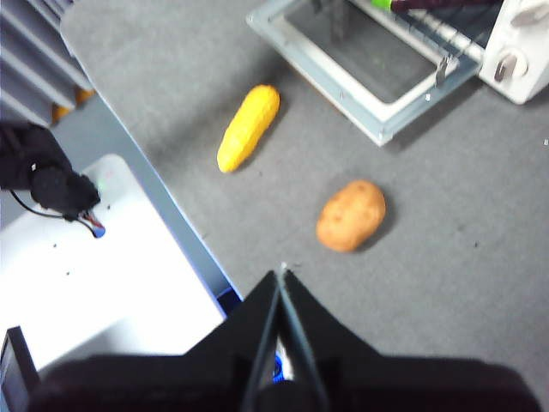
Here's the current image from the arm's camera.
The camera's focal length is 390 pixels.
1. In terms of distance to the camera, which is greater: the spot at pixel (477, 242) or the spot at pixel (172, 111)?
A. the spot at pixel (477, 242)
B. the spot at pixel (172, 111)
B.
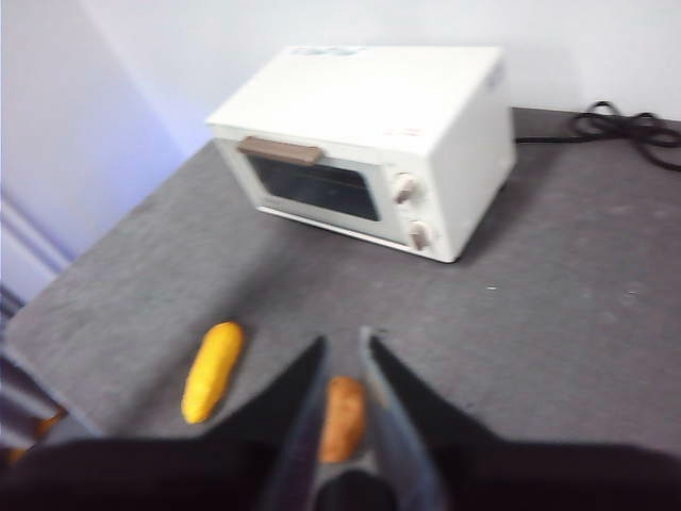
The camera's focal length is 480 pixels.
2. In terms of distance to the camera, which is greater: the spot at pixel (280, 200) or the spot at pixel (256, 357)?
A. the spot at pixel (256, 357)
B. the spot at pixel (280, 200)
B.
